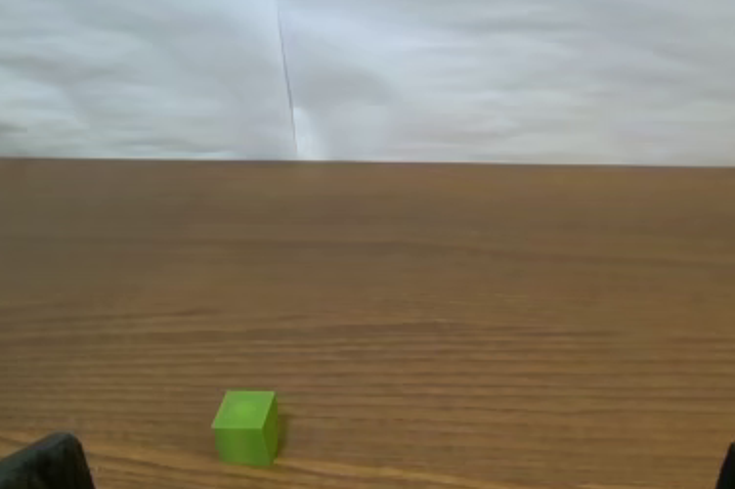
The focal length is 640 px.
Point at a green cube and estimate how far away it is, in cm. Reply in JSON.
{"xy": [243, 425], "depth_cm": 32.1}
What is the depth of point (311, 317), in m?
0.44
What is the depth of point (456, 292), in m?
0.46
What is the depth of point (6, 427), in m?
0.36
